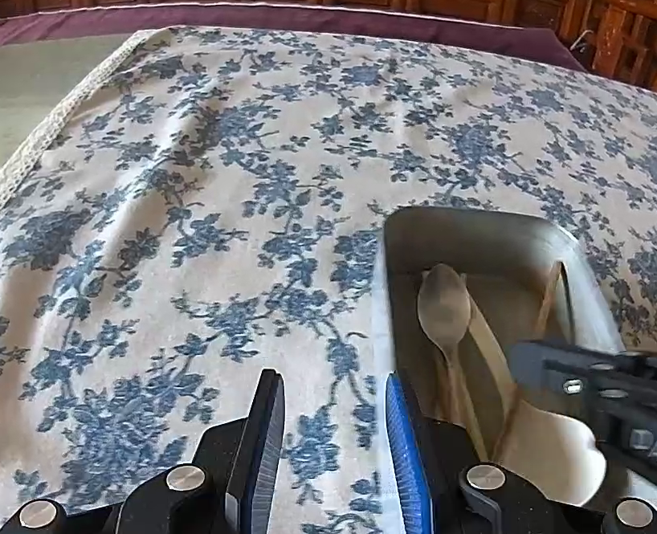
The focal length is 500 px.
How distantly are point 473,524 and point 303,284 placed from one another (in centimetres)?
24.0

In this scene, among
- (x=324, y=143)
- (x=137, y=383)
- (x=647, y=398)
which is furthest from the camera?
(x=324, y=143)

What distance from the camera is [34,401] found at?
0.228m

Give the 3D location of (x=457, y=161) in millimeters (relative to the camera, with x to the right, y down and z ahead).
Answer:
(114, -93, 420)

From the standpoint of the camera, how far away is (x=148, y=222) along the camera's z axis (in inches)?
13.04

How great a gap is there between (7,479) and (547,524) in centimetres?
23.8

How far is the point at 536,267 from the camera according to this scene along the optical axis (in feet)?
0.978

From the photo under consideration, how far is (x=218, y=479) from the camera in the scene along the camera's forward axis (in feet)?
0.269

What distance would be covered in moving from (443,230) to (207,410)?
0.550 feet

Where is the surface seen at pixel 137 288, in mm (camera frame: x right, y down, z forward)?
(-119, 14, 292)

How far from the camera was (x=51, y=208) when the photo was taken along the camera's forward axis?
1.108 ft

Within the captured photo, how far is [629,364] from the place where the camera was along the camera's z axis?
6.41 inches

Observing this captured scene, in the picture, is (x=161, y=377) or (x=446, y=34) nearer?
(x=161, y=377)

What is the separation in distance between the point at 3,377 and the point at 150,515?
0.751ft

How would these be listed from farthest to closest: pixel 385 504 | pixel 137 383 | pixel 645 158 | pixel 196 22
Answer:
pixel 196 22 → pixel 645 158 → pixel 137 383 → pixel 385 504

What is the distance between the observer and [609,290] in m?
0.319

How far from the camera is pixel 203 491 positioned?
0.077 meters

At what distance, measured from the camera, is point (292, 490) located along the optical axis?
0.696ft

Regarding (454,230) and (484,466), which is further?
(454,230)

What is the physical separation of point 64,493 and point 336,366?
156mm

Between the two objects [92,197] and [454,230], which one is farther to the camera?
[92,197]

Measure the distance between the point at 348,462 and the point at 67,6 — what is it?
59.10 inches

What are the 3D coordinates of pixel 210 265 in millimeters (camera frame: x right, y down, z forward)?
(-75, -1, 310)
